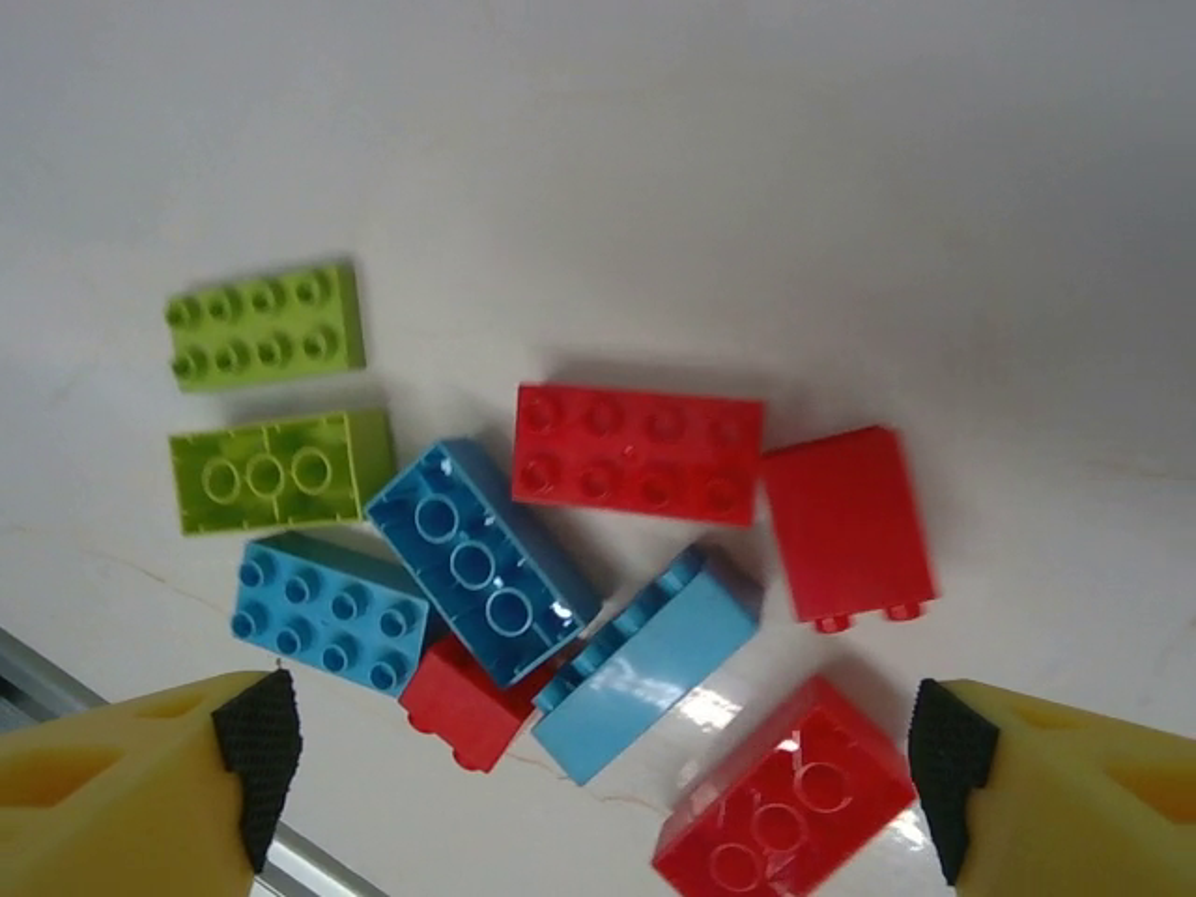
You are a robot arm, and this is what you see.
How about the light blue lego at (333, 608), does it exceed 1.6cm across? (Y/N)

Y

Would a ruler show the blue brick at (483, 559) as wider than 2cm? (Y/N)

Y

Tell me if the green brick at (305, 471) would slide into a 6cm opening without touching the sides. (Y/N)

Y

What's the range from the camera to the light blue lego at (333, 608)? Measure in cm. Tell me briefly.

About 21.1cm.

